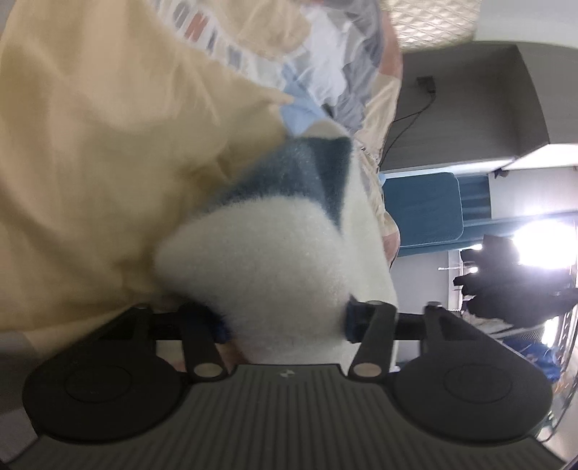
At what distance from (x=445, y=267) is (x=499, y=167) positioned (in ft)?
3.342

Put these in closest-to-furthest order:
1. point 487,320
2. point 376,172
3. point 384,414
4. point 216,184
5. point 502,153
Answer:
1. point 384,414
2. point 216,184
3. point 376,172
4. point 502,153
5. point 487,320

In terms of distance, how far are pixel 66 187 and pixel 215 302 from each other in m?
0.069

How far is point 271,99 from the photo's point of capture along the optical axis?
209mm

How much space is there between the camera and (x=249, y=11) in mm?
159

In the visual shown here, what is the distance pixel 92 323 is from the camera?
0.234ft

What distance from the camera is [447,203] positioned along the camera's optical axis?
122.5 cm

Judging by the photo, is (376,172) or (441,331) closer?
(441,331)

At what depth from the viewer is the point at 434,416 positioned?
4.1 centimetres

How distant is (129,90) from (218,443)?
0.122 m

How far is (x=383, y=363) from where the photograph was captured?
0.207 feet

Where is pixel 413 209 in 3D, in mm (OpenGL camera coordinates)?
(636, 95, -1293)

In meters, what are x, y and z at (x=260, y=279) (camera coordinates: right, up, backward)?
(-0.011, -0.019, -0.101)

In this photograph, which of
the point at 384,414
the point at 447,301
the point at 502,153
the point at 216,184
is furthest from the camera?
the point at 447,301

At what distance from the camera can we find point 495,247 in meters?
1.383

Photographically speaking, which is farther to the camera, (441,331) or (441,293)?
(441,293)

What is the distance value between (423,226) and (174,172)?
1.380 meters

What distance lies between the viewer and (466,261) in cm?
160.1

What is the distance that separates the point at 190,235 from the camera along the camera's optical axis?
10.0 centimetres

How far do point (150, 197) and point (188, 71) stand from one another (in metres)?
0.071

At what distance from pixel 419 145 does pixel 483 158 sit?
0.359m

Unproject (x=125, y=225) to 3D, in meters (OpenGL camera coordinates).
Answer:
(-0.062, 0.001, -0.089)

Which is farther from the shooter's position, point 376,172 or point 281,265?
point 376,172
